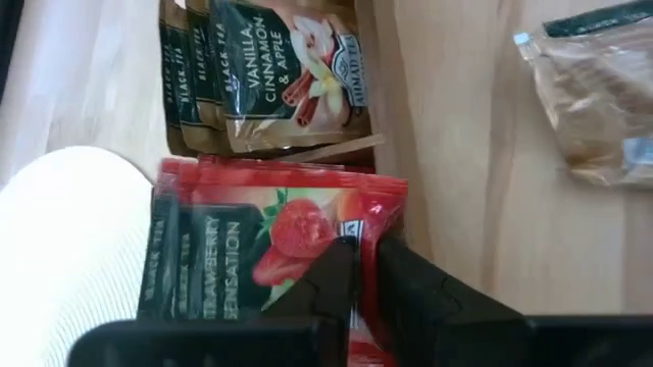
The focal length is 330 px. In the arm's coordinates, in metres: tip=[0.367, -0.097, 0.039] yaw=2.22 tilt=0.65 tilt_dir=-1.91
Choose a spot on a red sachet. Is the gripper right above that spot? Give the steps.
Red sachet: pixel (380, 220)
Spot straight below the gripper: (391, 245)
Gap right in the picture ≈ 0.008 m (measured in the arm's xy plane; from this camera angle, the point appears left of the landing spot)
Gap up in the picture ≈ 0.006 m
Picture right, in the arm's axes = (cos(yaw), sin(yaw)) = (cos(2.22), sin(2.22)) = (-0.605, 0.797)
Picture up, in the arm's axes = (-sin(yaw), cos(yaw)) = (-0.797, -0.605)
Move = gap right * picture right + gap up * picture up = 0.008 * (-0.605, 0.797) + 0.006 * (-0.797, -0.605) = (-0.010, 0.003) m
Target = tip + move = (0.367, -0.097) + (-0.010, 0.003) = (0.357, -0.094) m
Length of the move = sqrt((-0.010)^2 + 0.003^2) = 0.010 m
Lined up (within 0.02 m)? 0.010 < 0.02, so yes
